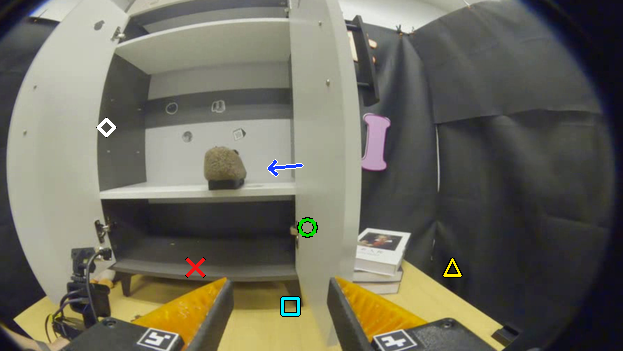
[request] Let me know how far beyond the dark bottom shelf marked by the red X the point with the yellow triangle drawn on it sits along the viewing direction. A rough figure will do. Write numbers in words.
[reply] Fifty-three centimetres.
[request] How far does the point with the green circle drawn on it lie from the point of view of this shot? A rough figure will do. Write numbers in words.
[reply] Thirty-two centimetres.
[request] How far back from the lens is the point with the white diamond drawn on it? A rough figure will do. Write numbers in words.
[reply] Thirty-seven centimetres.
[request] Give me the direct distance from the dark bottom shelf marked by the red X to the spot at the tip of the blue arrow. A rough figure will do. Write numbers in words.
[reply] Forty centimetres.
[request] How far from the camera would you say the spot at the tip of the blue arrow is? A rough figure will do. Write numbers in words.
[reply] Sixty-nine centimetres.
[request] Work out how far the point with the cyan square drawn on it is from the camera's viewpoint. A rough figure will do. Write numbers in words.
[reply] Forty-three centimetres.
